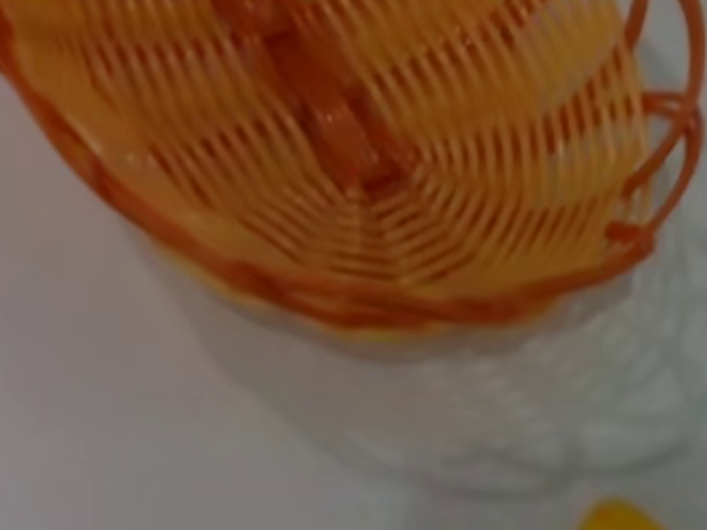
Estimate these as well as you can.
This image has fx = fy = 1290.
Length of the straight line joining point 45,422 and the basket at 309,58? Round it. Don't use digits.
Nine centimetres.

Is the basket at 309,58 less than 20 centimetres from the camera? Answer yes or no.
No.

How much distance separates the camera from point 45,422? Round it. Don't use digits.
Twenty-four centimetres.

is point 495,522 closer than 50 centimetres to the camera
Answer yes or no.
Yes.

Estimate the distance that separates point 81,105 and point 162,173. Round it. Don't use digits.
Two centimetres.

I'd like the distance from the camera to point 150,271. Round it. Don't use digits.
Twenty-six centimetres.

